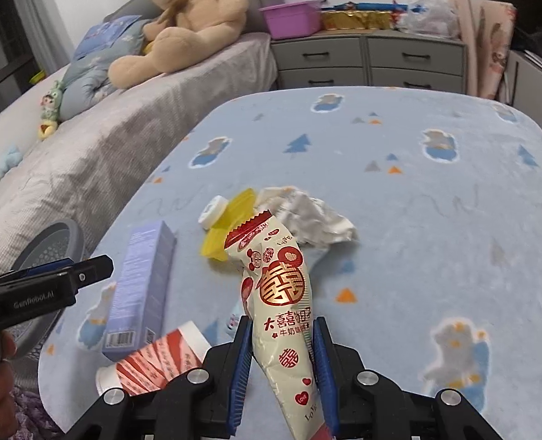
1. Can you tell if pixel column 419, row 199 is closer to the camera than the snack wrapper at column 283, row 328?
no
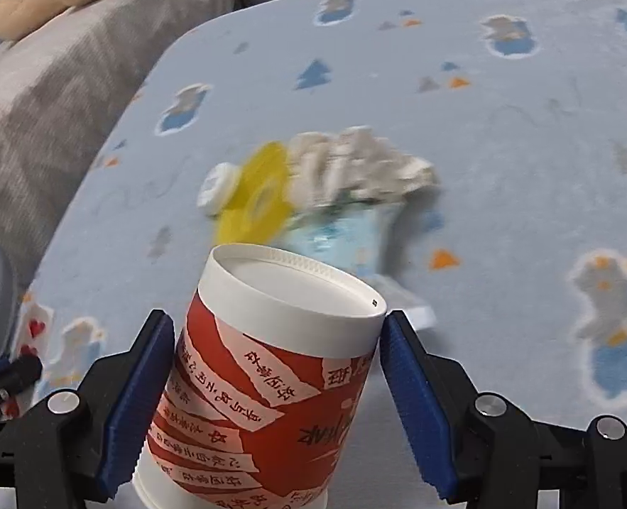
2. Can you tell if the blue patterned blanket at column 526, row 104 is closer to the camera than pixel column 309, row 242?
no
